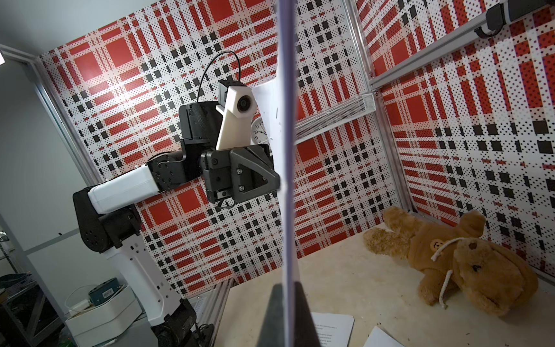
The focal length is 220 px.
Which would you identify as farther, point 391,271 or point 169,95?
point 169,95

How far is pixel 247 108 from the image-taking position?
282 mm

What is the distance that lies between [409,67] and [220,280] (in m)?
0.914

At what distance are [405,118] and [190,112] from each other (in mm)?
629

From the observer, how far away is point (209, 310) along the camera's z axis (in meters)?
0.724

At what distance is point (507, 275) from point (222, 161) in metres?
0.494

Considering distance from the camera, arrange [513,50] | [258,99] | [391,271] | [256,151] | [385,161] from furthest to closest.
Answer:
[385,161]
[391,271]
[513,50]
[256,151]
[258,99]

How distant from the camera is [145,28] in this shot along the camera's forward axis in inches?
28.81

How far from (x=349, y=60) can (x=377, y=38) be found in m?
0.113

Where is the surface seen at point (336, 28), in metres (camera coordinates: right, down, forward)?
(0.202, -0.461, 0.737)

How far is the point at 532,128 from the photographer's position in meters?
0.352

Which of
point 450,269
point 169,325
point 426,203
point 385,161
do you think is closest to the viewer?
point 450,269

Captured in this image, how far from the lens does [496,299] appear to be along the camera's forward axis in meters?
0.346

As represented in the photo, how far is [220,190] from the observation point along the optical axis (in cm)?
29.6

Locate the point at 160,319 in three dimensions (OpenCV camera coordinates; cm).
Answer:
(-26.3, 30.7, 49.3)

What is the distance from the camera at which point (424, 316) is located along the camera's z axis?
1.355 ft

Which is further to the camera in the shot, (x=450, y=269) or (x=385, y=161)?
(x=385, y=161)

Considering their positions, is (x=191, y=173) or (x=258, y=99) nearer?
(x=258, y=99)

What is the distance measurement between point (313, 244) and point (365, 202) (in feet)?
0.834

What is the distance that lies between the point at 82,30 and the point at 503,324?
4.184ft

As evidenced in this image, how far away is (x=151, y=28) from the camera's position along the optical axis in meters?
0.732

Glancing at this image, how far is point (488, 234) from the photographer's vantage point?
1.725 feet

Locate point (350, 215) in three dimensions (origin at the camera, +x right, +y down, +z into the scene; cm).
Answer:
(29.1, 15.5, 83.6)
